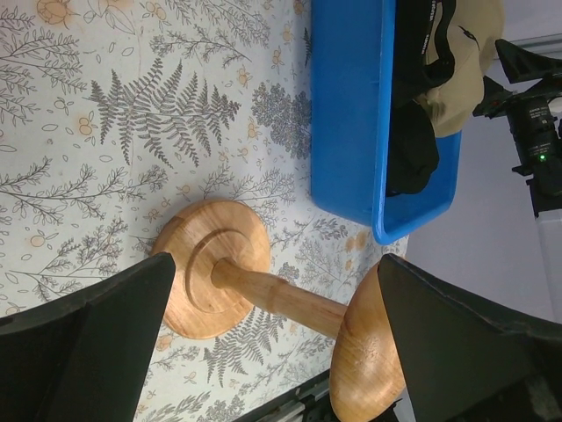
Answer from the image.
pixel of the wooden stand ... <263, 294>
